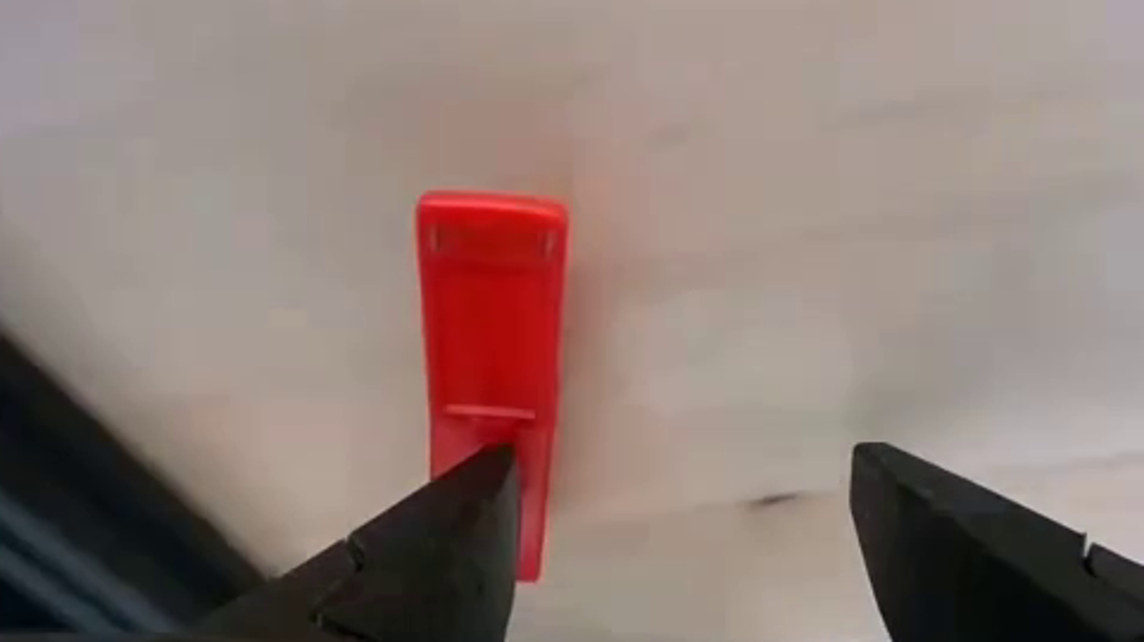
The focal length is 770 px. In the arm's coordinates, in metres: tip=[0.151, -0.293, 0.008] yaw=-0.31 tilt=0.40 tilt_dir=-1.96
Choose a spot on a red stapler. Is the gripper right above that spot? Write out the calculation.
Red stapler: at (486, 374)
Where the gripper would land: (683, 366)
Gap right in the image: about -0.027 m
Gap up in the image: about 0.015 m
Image right, in the arm's axes = (cos(yaw), sin(yaw)) = (cos(-0.31), sin(-0.31)) = (0.952, -0.305)
Image up, in the arm's axes = (-sin(yaw), cos(yaw)) = (0.305, 0.952)
Move = gap right * image right + gap up * image up = -0.027 * (0.952, -0.305) + 0.015 * (0.305, 0.952) = (-0.021, 0.023) m
Target = tip + move = (0.151, -0.293) + (-0.021, 0.023) = (0.130, -0.270) m
Distance to move = sqrt((-0.021)^2 + 0.023^2) = 0.031 m
Lined up (within 0.02 m)? 0.031 >= 0.02, so no
